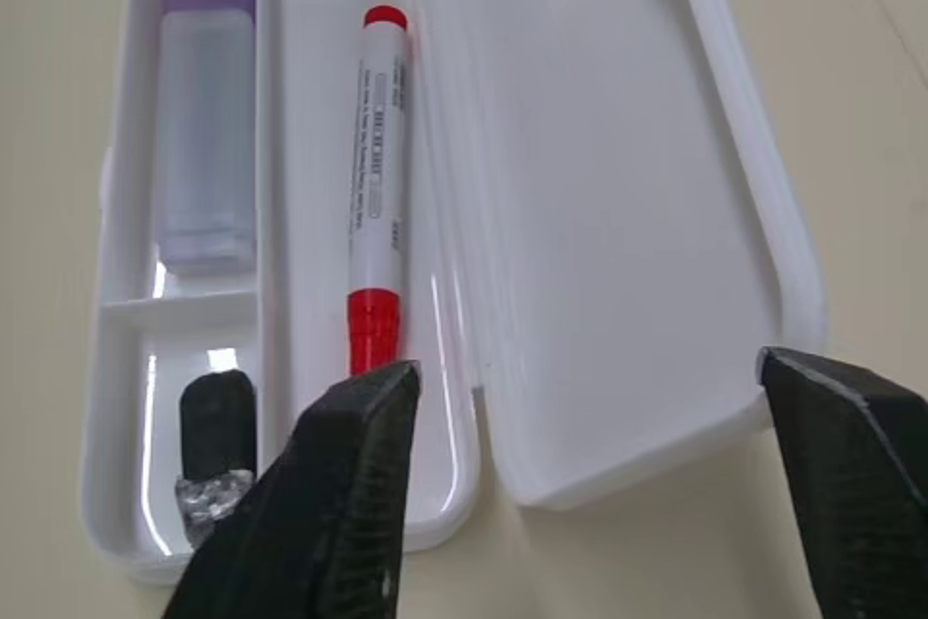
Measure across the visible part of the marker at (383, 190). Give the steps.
True size: about 1.4 cm
Edges: (352, 190), (404, 191)
Apparent size = sqrt((404 - 352)^2 + (191 - 190)^2) = 52 px
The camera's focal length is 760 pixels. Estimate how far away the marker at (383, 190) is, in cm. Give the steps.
Distance from the camera = focal length * true size / apparent size = 760 * 1.4 / 52 = 20.5 cm
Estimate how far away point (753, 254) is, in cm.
10.9
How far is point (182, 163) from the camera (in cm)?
20.9
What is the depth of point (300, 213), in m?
0.210
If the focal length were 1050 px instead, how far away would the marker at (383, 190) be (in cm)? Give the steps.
Distance from the camera = focal length * true size / apparent size = 1050 * 1.4 / 52 = 28.3 cm
